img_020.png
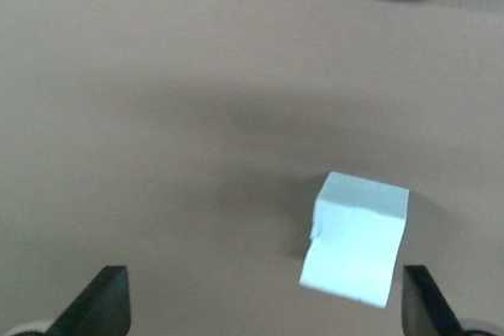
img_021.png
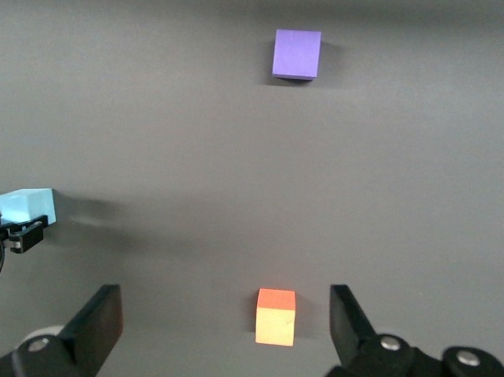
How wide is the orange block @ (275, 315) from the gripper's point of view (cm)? 6.3
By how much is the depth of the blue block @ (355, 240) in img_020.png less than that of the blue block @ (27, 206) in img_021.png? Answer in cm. 27.3
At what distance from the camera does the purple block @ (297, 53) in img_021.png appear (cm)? 48.5
